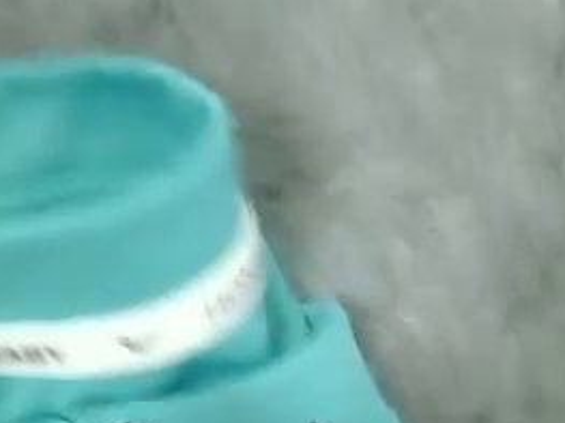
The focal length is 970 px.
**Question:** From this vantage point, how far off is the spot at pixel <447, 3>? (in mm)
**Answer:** approximately 165 mm

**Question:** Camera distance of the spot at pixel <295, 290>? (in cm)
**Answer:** approximately 16.7 cm

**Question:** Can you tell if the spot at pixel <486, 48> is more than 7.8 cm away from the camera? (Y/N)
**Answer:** Y

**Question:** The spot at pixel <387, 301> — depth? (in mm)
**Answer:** approximately 171 mm

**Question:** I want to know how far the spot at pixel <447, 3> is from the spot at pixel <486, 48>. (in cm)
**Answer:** approximately 1.0 cm

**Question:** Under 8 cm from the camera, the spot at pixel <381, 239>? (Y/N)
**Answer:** N

